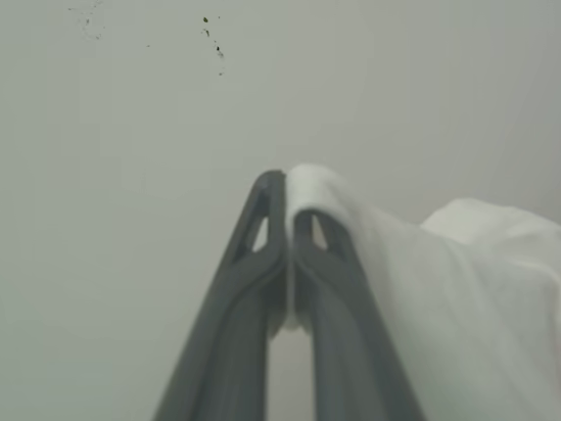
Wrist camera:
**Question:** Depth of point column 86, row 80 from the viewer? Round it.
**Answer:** 43 cm

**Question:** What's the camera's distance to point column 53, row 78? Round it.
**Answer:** 43 cm

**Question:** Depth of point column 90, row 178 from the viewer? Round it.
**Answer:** 45 cm

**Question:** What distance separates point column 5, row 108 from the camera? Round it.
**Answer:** 42 cm

